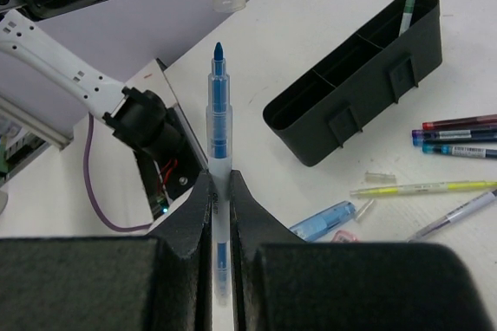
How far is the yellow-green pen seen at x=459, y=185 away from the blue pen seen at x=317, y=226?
approx. 15.6 centimetres
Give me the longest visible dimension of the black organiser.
approx. 22.7 centimetres
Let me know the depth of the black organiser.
approx. 38.9 centimetres
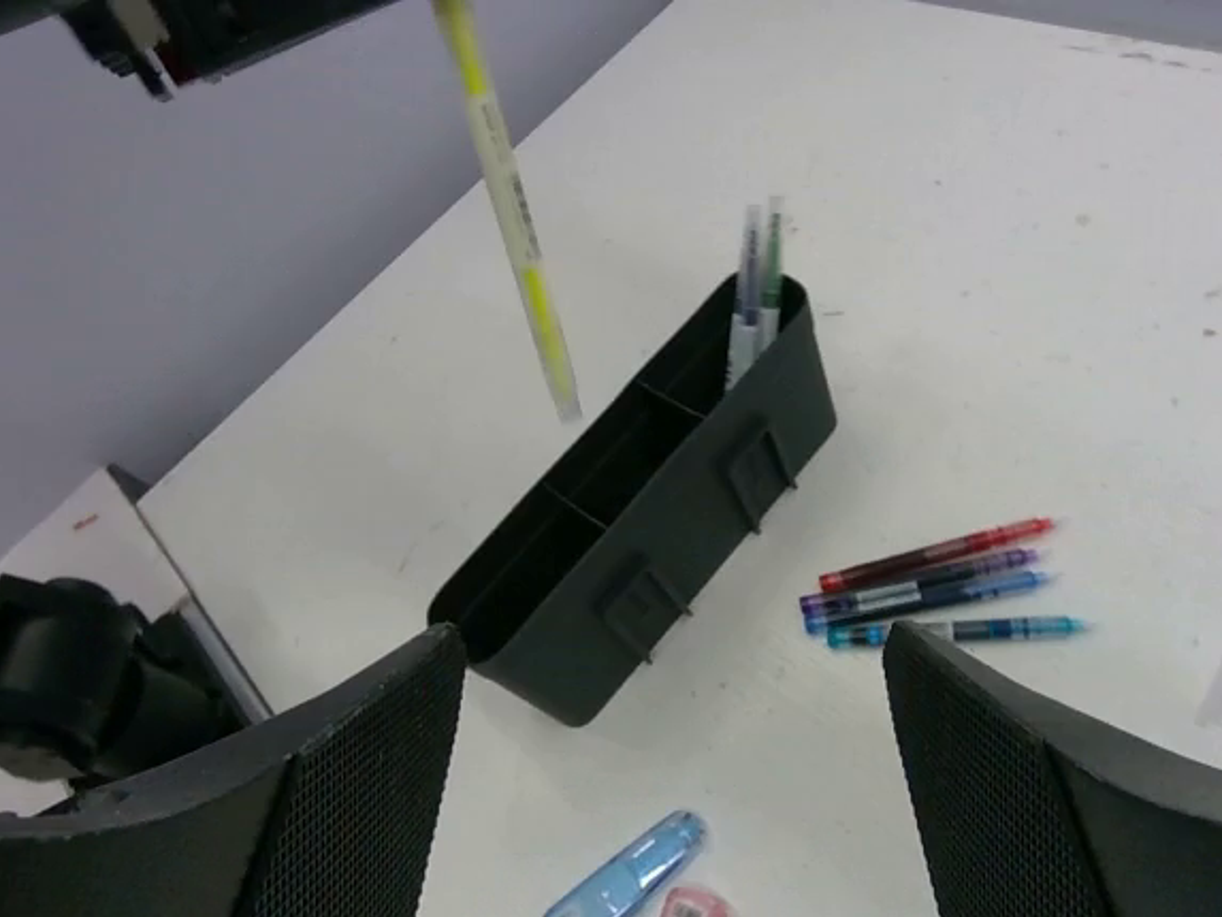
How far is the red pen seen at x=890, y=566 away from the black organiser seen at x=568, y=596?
approx. 16.2 centimetres
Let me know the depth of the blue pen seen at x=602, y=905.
approx. 37.5 centimetres
